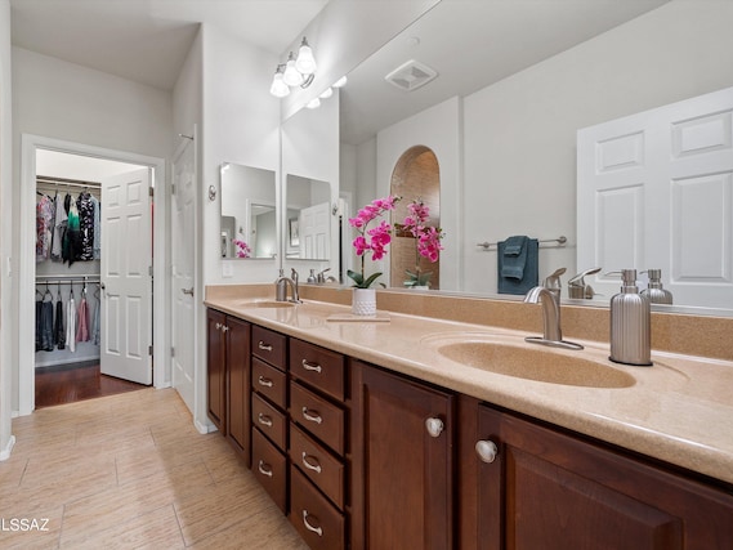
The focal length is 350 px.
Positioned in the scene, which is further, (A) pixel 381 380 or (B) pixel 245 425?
(B) pixel 245 425

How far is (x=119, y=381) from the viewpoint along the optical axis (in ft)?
10.4

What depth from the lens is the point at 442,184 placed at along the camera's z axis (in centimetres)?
150

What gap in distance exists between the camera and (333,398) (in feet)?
3.48

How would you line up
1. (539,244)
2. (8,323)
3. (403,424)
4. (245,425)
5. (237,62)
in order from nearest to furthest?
(403,424), (539,244), (245,425), (8,323), (237,62)

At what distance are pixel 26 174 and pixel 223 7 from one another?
1849 mm

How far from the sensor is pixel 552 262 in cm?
117

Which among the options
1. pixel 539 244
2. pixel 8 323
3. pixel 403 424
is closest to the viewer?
pixel 403 424

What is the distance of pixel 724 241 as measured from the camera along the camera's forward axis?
2.85 feet

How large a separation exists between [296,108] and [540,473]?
2513 mm

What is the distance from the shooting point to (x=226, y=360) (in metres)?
1.89

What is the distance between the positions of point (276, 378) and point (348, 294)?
75cm

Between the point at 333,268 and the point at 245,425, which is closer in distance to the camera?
the point at 245,425

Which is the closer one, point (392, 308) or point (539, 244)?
point (539, 244)

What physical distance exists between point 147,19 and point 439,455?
2.95 m

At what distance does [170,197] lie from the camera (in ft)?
10.1

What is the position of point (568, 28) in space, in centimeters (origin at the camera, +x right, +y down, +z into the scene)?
(63, -77, 114)

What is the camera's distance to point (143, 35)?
2.36 m

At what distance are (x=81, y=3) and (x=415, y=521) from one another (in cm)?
314

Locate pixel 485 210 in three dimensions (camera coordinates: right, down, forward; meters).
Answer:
(0.44, -0.24, 1.36)

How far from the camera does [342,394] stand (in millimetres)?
1018

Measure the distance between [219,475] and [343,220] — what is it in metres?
1.50

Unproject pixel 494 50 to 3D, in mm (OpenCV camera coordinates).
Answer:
(468, -829, 1335)
